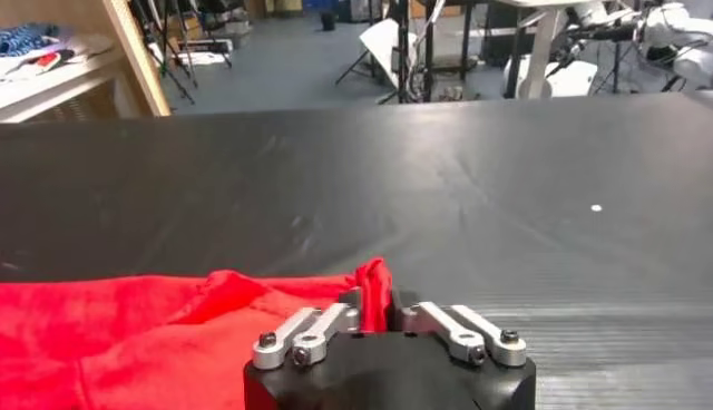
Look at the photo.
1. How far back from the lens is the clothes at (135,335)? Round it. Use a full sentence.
The clothes at (135,335) lie at roughly 8 inches from the camera.
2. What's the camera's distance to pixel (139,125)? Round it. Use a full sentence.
In this image, the depth of pixel (139,125) is roughly 20 inches.
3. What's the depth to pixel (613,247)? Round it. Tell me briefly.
The picture puts pixel (613,247) at a depth of 10 inches.
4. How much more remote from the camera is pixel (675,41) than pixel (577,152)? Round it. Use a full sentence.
Measured from the camera, pixel (675,41) sits behind pixel (577,152) by 30 inches.
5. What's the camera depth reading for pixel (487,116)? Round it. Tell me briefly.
Looking through the camera, pixel (487,116) is about 18 inches away.
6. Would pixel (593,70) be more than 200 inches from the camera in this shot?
No
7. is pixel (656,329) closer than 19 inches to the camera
Yes
